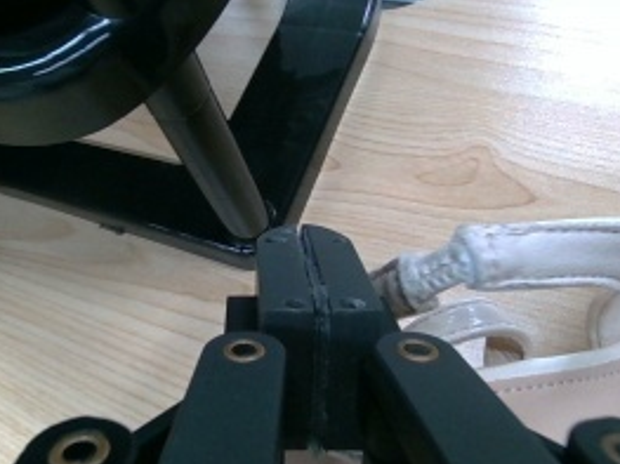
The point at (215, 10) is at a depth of 10.2 centimetres.
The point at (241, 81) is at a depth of 22.4 centimetres.
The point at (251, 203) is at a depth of 15.7 centimetres.
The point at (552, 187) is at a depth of 17.8 centimetres.
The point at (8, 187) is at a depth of 21.0 centimetres.
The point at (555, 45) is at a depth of 20.5 centimetres.
